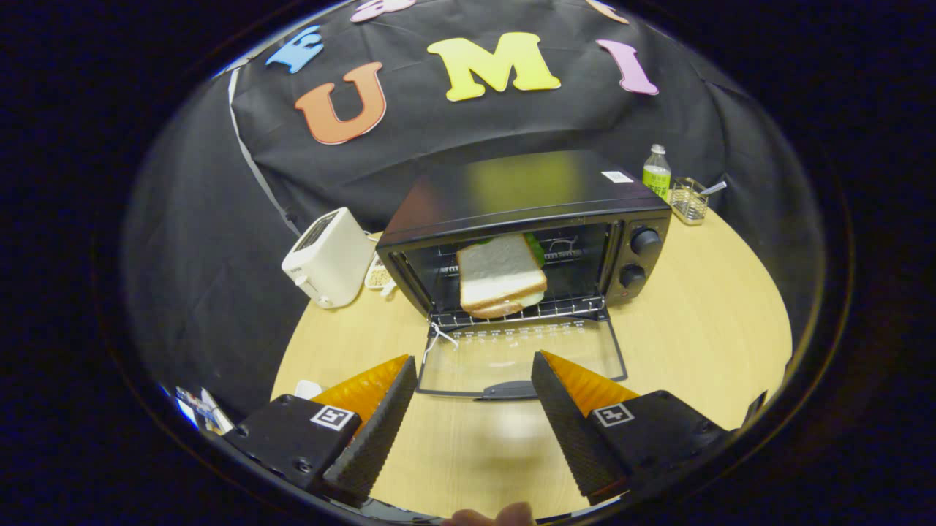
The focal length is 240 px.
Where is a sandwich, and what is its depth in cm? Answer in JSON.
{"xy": [502, 276], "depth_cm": 27.4}
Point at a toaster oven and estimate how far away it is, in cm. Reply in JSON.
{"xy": [560, 196], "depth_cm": 23.0}
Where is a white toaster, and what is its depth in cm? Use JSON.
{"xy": [326, 261], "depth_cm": 39.6}
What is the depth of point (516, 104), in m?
0.51
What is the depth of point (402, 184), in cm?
65.7
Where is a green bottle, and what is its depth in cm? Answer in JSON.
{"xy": [654, 166], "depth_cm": 32.8}
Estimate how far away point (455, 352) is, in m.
0.33
